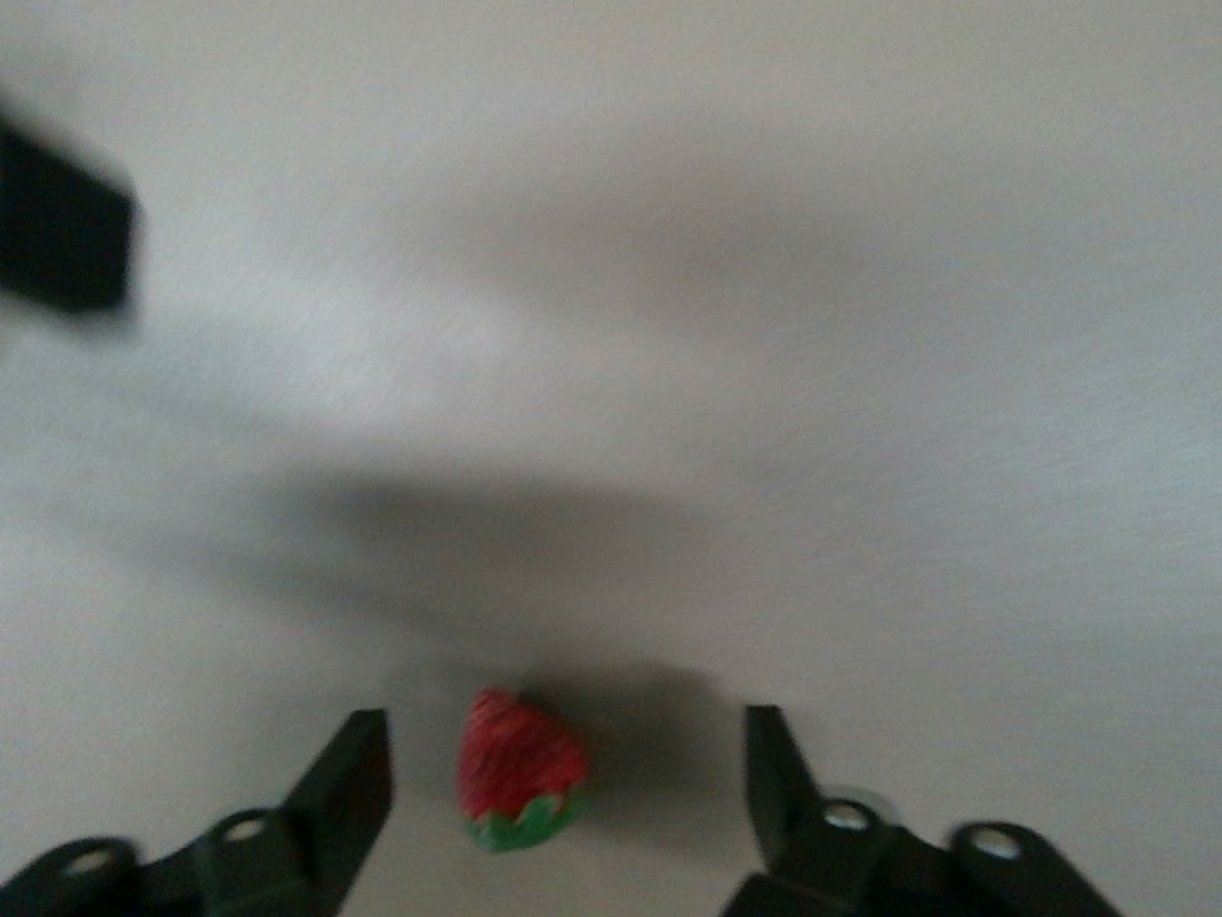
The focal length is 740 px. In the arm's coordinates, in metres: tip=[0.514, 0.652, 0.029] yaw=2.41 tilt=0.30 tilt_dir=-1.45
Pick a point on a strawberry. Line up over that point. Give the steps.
Strawberry: at (524, 768)
Where the gripper would land: (590, 708)
Gap right in the image ~ -0.011 m
Gap up in the image ~ -0.010 m
Image right, in the arm's axes = (cos(yaw), sin(yaw)) = (cos(2.41), sin(2.41)) = (-0.744, 0.668)
Image up, in the arm's axes = (-sin(yaw), cos(yaw)) = (-0.668, -0.744)
Move = gap right * image right + gap up * image up = -0.011 * (-0.744, 0.668) + (-0.010) * (-0.668, -0.744) = (0.015, 0.000) m
Target = tip + move = (0.514, 0.652) + (0.015, 0.000) = (0.529, 0.652) m
Length of the move = sqrt(0.015**2 + 0.000**2) = 0.015 m
Lined up before the move (within 0.02 m)? 0.015 < 0.02, so yes
